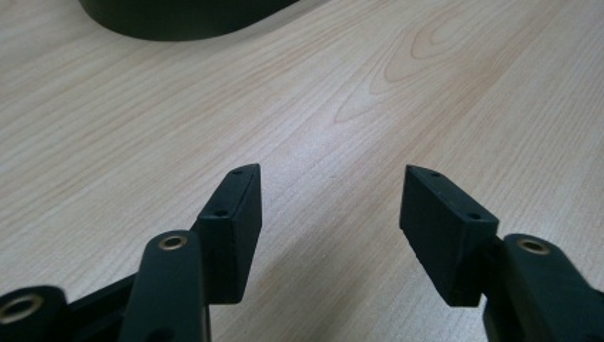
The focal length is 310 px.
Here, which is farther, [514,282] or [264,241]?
[264,241]

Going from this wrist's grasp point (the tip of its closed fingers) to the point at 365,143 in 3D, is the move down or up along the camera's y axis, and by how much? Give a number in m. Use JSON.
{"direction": "up", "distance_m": 0.020}

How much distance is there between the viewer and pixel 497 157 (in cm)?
15.3

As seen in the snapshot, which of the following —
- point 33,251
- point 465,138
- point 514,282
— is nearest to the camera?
point 514,282

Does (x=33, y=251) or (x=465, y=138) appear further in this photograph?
(x=465, y=138)

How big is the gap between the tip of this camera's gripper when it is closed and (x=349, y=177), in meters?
0.033

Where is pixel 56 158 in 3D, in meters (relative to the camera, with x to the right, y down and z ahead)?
(-0.113, -0.005, 0.141)

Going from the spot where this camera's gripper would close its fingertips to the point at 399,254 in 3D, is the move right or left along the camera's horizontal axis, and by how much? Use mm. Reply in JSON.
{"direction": "right", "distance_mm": 29}

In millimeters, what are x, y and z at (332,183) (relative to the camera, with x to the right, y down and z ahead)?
(15, 6, 141)

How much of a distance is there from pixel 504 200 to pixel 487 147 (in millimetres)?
30

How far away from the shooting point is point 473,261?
0.070m

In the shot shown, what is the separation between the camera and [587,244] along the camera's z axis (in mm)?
130

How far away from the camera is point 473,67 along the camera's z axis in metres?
0.189

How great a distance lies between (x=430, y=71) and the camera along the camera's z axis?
185 mm

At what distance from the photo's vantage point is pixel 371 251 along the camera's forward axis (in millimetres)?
125

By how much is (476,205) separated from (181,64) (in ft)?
0.554

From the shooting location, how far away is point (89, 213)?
0.128 metres

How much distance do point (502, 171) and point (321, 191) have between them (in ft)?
0.293

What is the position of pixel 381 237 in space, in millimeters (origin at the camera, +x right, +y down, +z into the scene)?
(33, 28, 128)

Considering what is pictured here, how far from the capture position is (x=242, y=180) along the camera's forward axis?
0.088 meters

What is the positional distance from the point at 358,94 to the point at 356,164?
47mm

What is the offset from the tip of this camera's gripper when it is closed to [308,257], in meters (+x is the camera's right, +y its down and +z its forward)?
(-0.008, 0.028, 0.010)

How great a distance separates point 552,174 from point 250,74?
0.165 m

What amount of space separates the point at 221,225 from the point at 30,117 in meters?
0.150

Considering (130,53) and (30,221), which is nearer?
(30,221)

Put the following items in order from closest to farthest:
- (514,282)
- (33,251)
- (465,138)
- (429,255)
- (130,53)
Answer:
(514,282) → (429,255) → (33,251) → (465,138) → (130,53)

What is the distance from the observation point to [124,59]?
0.180 meters
